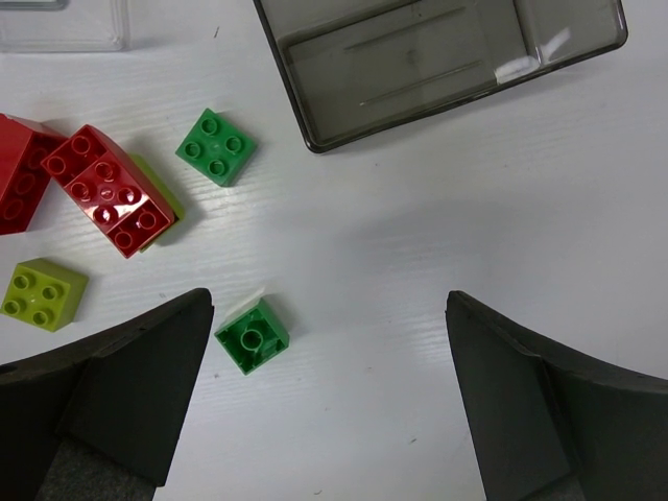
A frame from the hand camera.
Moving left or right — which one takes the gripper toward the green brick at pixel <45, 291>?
Left.
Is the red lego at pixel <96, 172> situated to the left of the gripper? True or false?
True.
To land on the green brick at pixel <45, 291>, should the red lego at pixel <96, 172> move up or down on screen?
Down.
